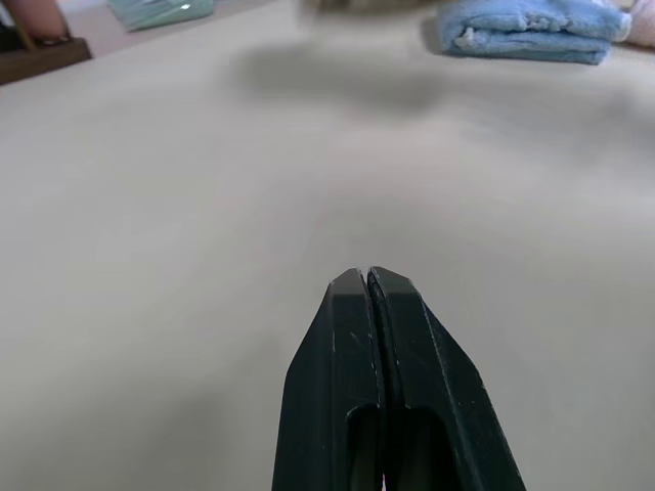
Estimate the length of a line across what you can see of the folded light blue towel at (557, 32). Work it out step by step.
True span ≈ 18.4 cm
Edges: (429, 32), (628, 32)
Span in the image = 628 − 429 = 199 px
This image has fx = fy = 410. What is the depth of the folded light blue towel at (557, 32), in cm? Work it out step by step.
Depth = focal length × true span / span in the image = 410 × 18.4 / 199 = 37.9 cm
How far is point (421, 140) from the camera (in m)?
0.275
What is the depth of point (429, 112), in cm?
30.6
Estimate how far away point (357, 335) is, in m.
0.069
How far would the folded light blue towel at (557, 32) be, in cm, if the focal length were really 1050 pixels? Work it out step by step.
Depth = focal length × true span / span in the image = 1050 × 18.4 / 199 = 97.1 cm
